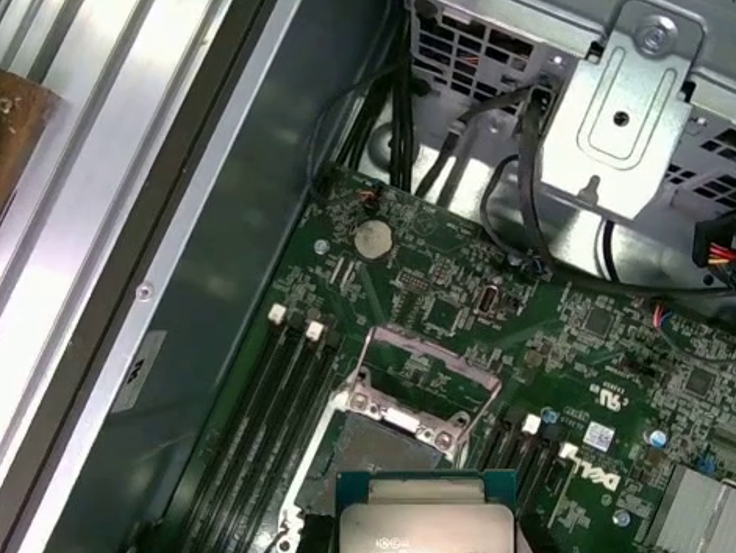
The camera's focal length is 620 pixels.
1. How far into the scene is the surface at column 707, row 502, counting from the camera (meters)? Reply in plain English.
The surface at column 707, row 502 is at a depth of 0.292 m.
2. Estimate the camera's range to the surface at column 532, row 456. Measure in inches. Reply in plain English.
Seen from the camera, the surface at column 532, row 456 lies at a depth of 11.9 in.
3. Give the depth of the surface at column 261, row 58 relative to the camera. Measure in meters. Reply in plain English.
The z-distance from the camera to the surface at column 261, row 58 is 0.179 m.
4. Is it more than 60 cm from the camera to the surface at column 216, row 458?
No
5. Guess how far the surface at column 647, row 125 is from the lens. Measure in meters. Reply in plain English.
In this image, the depth of the surface at column 647, row 125 is roughly 0.237 m.
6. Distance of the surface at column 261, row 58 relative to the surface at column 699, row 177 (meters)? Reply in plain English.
The vector from the surface at column 699, row 177 to the surface at column 261, row 58 has a length of 0.229 m.
